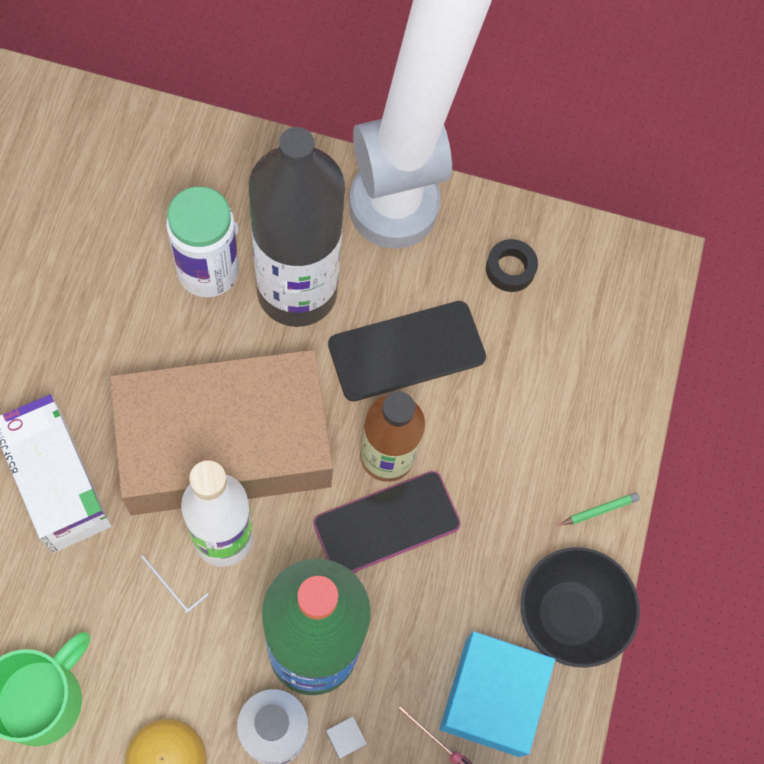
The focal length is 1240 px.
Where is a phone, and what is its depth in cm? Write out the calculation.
Location: (406, 351)
Edge pixels: (335, 370), (477, 330)
Apparent size = √((477 − 335)² + (370 − 330)²) = 148 px
True size ≈ 15.9 cm
Distance from the camera = focal length × true size / apparent size = 1240 × 15.9 / 148 = 133.2 cm
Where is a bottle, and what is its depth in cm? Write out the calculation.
Location: (217, 515)
Edge pixels: (185, 519), (248, 507)
Apparent size = √((248 − 185)² + (519 − 507)²) = 64 px
True size ≈ 5.8 cm
Distance from the camera = focal length × true size / apparent size = 1240 × 5.8 / 64 = 112.4 cm
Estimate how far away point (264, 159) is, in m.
1.114
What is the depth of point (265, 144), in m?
1.405
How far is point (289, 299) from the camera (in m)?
1.264
